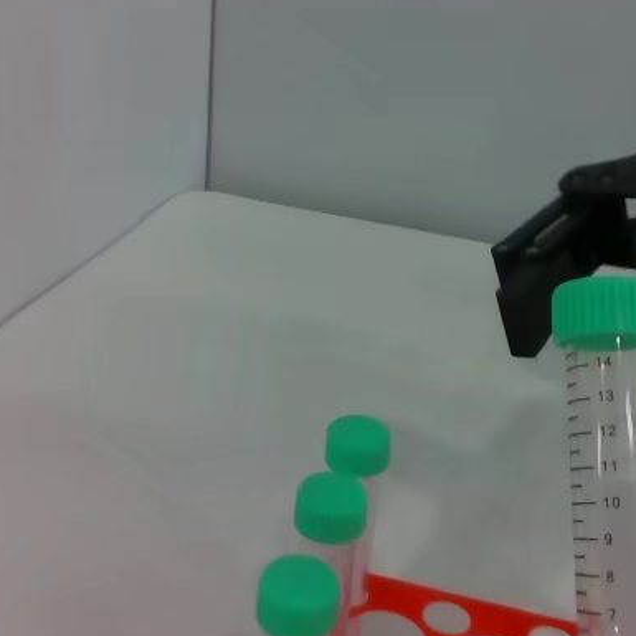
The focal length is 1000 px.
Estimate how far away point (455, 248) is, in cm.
77.5
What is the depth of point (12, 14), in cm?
52.3
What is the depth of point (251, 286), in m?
0.670
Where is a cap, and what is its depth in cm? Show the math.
Location: (298, 600)
Edge pixels: (258, 599), (339, 599)
Size in the image = 339 - 258 = 81 px
Physical size ≈ 2.0 cm
Depth = focal length * physical size / size in the image = 1000 * 2.0 / 81 = 24.7 cm
